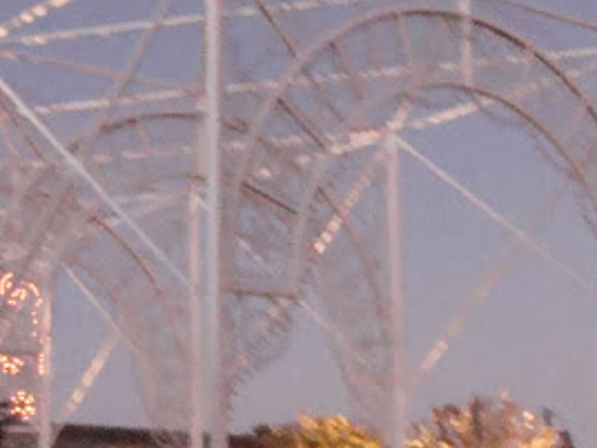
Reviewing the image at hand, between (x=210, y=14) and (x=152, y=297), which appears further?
(x=152, y=297)

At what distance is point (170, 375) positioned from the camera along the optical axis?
1049 inches

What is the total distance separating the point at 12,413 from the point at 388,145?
564 inches

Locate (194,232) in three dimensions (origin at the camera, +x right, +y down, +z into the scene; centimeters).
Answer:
(-144, 12, 2458)

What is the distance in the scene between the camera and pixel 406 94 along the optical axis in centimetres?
1817

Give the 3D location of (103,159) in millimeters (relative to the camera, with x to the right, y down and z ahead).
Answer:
(-2552, -847, 23073)

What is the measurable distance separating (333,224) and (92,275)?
6714mm

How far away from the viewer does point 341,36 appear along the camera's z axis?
1706 centimetres

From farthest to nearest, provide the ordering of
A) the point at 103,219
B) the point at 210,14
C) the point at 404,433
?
1. the point at 103,219
2. the point at 404,433
3. the point at 210,14

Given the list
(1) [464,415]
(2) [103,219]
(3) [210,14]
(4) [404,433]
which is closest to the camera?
(3) [210,14]

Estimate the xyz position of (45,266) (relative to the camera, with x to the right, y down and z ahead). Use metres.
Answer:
(-3.15, 0.53, 22.01)

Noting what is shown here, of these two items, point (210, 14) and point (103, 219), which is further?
point (103, 219)

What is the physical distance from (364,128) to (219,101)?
244 inches

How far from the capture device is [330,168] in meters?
18.1

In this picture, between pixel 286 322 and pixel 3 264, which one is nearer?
pixel 286 322

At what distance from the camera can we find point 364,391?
21457 millimetres

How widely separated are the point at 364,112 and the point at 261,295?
8.42 feet

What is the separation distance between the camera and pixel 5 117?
20341mm

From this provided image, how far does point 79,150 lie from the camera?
19445 mm

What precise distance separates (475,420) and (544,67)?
1200 centimetres

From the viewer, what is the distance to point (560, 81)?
19.7 m

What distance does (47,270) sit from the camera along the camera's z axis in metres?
22.0

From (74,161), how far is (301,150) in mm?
3374
